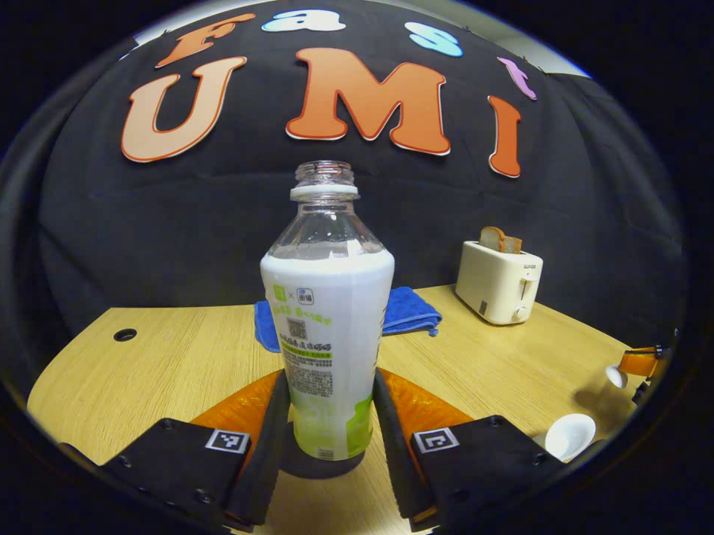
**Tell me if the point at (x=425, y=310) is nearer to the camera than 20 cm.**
no

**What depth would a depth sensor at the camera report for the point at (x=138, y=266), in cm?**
35.1 cm

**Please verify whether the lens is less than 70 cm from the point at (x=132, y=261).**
yes

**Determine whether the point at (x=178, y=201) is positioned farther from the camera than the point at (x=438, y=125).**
no

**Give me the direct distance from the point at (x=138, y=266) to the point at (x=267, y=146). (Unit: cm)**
40.0 cm

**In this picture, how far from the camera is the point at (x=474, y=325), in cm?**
40.6 cm

